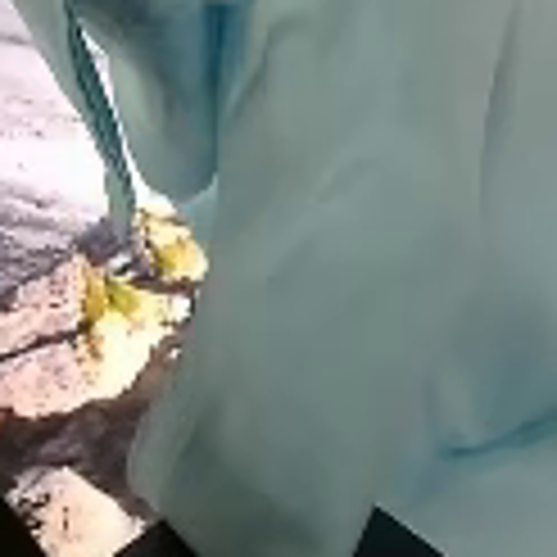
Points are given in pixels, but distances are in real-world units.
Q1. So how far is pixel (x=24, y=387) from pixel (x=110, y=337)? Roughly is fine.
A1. around 5 cm

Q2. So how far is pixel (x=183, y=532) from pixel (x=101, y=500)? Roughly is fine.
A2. around 41 cm

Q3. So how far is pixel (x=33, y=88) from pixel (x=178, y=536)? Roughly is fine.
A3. around 49 cm

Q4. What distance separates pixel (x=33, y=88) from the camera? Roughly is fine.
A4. around 58 cm

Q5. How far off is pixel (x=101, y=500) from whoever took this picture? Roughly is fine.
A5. around 53 cm

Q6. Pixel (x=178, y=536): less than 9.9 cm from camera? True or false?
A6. false

